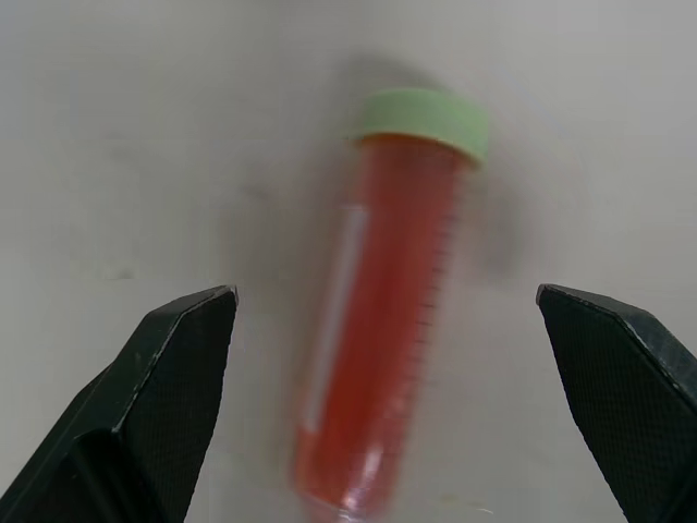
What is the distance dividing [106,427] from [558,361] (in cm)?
8.4

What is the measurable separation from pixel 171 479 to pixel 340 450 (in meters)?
0.053

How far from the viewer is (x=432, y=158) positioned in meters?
0.106

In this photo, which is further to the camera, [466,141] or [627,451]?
[466,141]

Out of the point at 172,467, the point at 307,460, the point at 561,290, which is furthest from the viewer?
the point at 307,460

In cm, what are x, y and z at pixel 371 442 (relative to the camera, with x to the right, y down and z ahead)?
(0.5, 4.6, 10.9)

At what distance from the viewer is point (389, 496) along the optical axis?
0.387 feet

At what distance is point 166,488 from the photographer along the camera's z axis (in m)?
0.063

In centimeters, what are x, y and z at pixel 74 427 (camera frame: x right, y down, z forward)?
(-3.7, 2.2, 5.6)

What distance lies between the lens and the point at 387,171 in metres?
0.109

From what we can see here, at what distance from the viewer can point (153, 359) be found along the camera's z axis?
0.209ft

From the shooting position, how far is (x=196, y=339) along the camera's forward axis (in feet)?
0.251

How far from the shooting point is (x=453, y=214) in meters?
0.111

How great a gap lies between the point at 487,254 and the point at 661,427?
6.7 centimetres

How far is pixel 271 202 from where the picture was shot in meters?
0.126

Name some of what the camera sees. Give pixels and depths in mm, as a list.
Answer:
- red tube (376,326): 108 mm

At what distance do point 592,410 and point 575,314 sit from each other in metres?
0.018

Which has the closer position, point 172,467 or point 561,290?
point 172,467
